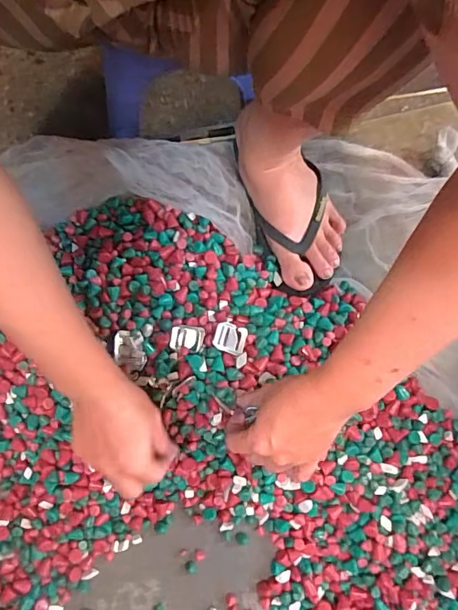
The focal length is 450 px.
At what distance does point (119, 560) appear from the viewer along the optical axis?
45.4 centimetres

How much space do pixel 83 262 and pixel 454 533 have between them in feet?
1.61

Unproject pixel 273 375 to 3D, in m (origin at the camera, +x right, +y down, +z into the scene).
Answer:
(0.045, 0.076, 0.478)

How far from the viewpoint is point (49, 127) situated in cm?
72.8

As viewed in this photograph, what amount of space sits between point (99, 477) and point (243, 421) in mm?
162

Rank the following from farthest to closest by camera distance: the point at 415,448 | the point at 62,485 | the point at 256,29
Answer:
the point at 415,448 > the point at 62,485 > the point at 256,29

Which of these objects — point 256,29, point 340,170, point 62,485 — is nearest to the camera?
point 256,29

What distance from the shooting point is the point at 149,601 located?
448 mm

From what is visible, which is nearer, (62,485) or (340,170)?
(62,485)

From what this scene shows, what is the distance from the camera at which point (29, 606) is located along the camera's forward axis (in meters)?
0.42

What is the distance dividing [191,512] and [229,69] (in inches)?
17.06

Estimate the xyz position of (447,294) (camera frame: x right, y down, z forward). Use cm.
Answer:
(13.8, -0.5, 30.6)

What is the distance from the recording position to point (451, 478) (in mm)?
494

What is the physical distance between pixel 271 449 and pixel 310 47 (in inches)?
11.46

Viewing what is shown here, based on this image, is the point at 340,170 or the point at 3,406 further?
the point at 340,170

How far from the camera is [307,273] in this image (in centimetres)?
51.7

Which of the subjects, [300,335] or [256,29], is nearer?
[256,29]

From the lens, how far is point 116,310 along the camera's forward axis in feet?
1.56

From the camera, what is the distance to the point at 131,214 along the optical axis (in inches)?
20.87

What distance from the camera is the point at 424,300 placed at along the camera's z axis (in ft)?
1.03

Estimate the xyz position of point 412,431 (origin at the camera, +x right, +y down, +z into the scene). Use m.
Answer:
(0.195, 0.138, 0.496)

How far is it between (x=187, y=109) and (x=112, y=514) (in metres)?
0.62

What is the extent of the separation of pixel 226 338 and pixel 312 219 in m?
0.17
